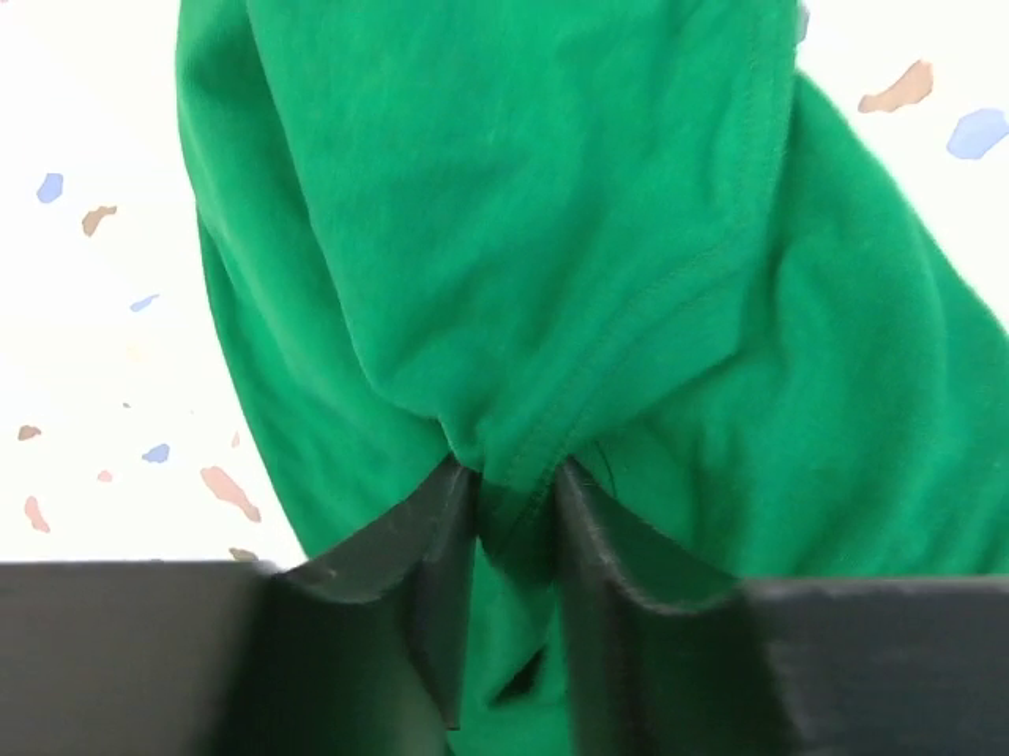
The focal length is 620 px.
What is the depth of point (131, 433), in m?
0.236
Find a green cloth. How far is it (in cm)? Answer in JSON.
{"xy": [516, 235], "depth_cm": 14.3}
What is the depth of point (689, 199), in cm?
14.9
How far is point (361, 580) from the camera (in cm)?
7.2
